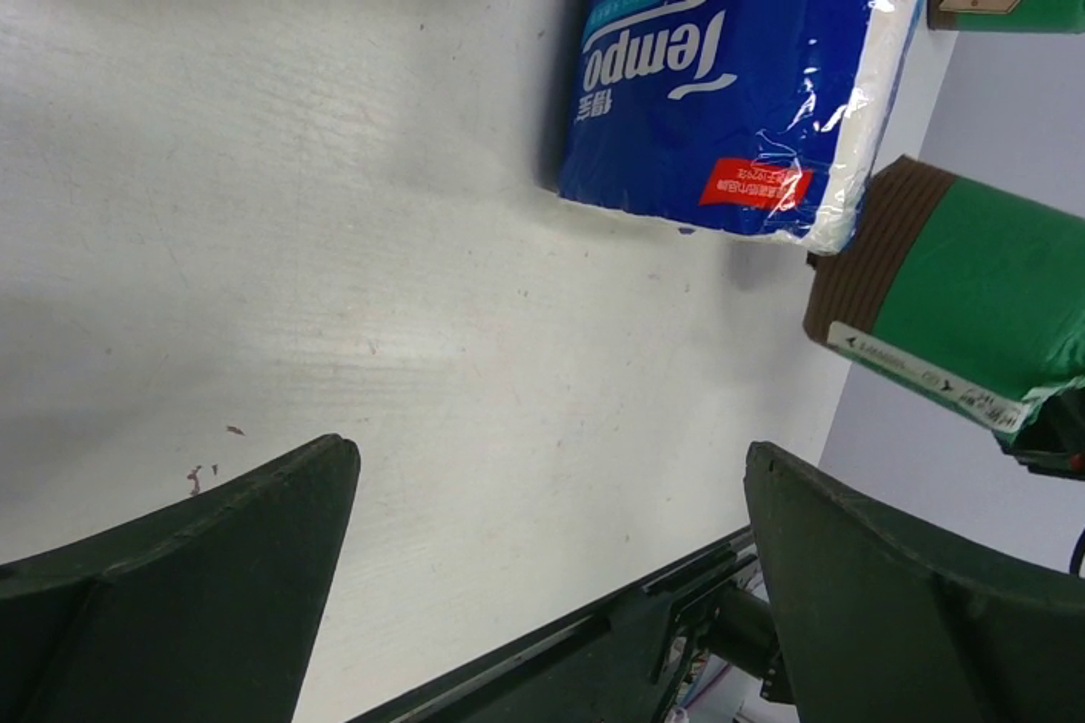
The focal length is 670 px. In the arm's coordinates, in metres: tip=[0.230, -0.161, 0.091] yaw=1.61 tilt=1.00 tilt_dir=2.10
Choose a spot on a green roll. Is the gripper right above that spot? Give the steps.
Green roll: pixel (969, 298)
Spot straight below the gripper: (322, 354)
Offset right in the image ≈ 0.254 m
Offset up in the image ≈ -0.027 m (measured in the arm's xy plane; from this camera angle, the point appears above the landing spot)
Image right, in the arm's axes = (cos(yaw), sin(yaw)) = (cos(1.61), sin(1.61)) = (-0.039, 0.999)
Image up, in the arm's axes = (-sin(yaw), cos(yaw)) = (-0.999, -0.039)
Move = offset right × image right + offset up × image up = 0.254 × (-0.039, 0.999) + (-0.027) × (-0.999, -0.039) = (0.017, 0.255) m
Goal = tip + move = (0.230, -0.161) + (0.017, 0.255) = (0.247, 0.094) m
Length of the move = √(0.017² + 0.255²) = 0.256 m
Lined up (within 0.02 m)? 0.256 ≥ 0.02, so no
